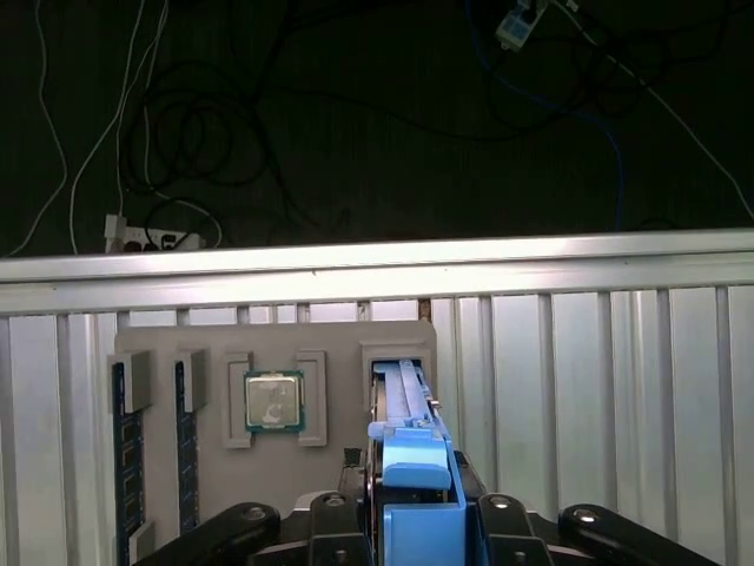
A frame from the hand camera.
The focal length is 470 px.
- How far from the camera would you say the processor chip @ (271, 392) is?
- 0.29 m
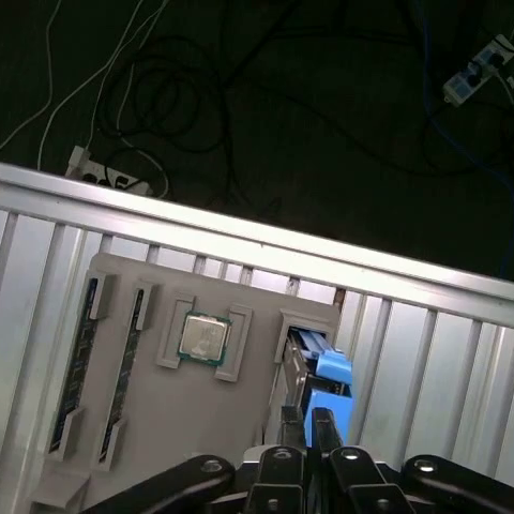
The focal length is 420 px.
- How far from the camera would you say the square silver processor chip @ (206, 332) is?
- 0.33 m
